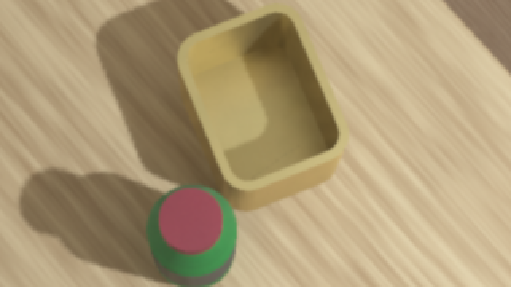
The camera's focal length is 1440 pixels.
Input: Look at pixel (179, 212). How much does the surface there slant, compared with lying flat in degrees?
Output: 0
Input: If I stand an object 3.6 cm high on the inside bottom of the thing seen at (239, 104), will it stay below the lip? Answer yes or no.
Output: Yes.
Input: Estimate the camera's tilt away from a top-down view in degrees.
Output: 12
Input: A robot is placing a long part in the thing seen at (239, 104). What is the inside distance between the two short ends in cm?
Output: 7.6
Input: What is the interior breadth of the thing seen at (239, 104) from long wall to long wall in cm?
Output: 5.7
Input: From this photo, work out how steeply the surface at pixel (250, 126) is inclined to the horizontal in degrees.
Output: 0
